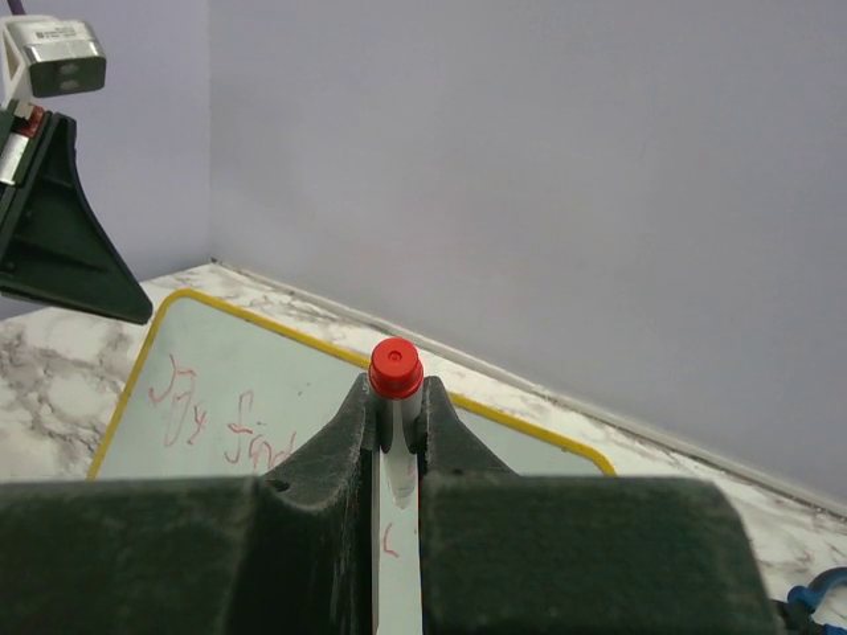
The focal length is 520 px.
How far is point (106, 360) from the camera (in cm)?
58.0
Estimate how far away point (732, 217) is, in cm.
56.1
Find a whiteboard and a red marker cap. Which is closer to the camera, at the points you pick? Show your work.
Whiteboard: at (230, 389), depth ≈ 31.6 cm
Red marker cap: at (395, 371), depth ≈ 9.8 cm
Comparison: 9.8 < 31.6
Answer: red marker cap
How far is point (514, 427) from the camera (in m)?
0.266
